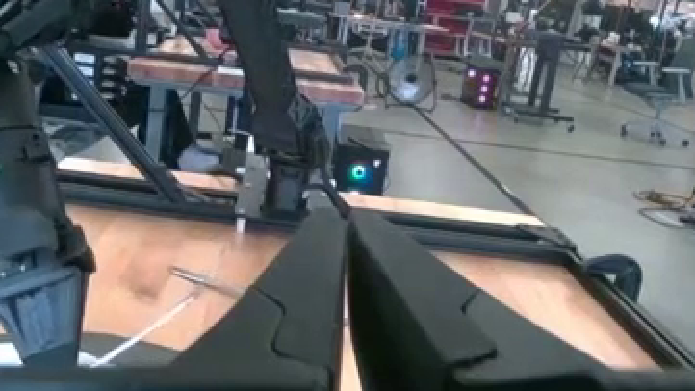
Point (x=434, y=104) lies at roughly 528.3 cm from the camera.
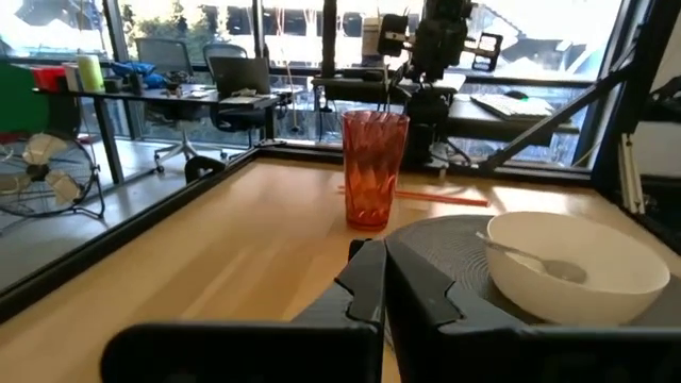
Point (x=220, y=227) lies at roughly 50.4 cm from the camera.
